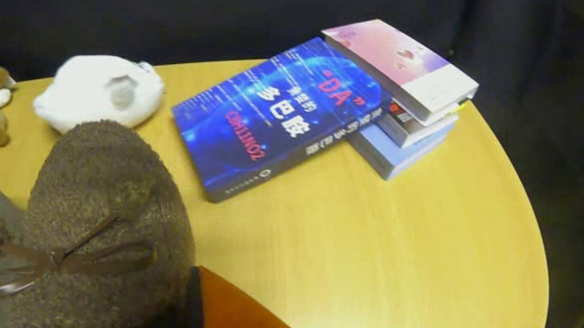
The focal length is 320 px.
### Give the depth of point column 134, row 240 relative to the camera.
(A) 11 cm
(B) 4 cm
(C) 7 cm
(A) 11 cm

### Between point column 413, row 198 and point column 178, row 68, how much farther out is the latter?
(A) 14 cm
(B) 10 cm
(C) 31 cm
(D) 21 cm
(A) 14 cm

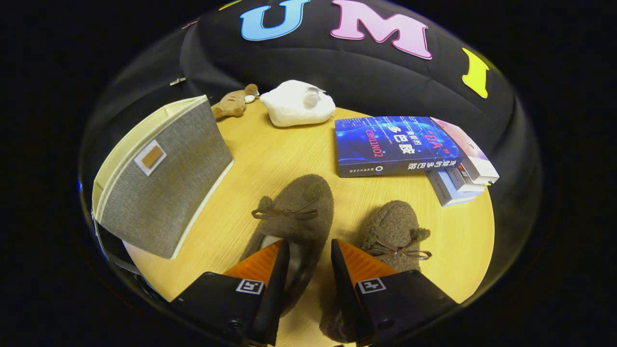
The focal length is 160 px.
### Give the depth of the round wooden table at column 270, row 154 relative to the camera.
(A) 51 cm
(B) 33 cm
(B) 33 cm

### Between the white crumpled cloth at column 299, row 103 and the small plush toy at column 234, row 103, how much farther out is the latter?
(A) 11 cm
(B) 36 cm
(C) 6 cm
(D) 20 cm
(A) 11 cm

